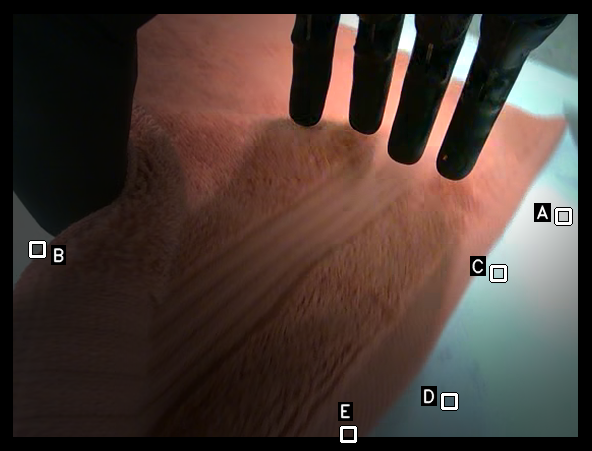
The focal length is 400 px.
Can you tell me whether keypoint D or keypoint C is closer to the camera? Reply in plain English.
Of keypoint D and keypoint C, the one in front from the camera's view is keypoint D.
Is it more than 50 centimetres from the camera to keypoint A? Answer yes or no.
No.
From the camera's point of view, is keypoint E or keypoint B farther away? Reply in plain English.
Of keypoint B and keypoint E, the camera is farther from keypoint B.
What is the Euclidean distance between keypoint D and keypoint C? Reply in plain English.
Keypoint D and keypoint C are 7.2 centimetres apart.
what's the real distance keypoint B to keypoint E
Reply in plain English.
The distance separating keypoint B and keypoint E is roughly 10.4 centimetres.
